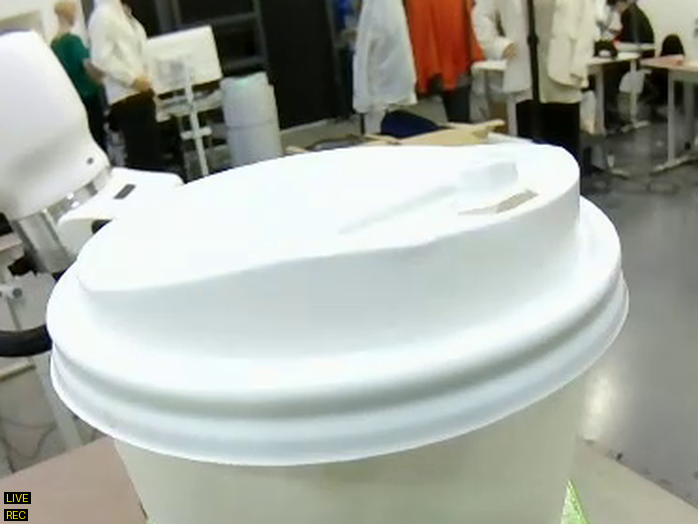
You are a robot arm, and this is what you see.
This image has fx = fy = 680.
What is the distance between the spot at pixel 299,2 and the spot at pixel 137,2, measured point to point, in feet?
5.5 ft
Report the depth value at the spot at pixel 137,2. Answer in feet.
19.5 ft
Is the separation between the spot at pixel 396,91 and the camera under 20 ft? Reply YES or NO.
YES
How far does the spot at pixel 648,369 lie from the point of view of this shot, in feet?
7.9 ft
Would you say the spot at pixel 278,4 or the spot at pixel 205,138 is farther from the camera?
the spot at pixel 278,4
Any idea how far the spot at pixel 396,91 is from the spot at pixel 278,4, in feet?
11.8 ft
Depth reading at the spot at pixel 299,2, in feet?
22.1 ft
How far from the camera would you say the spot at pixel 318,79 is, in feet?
23.2 ft
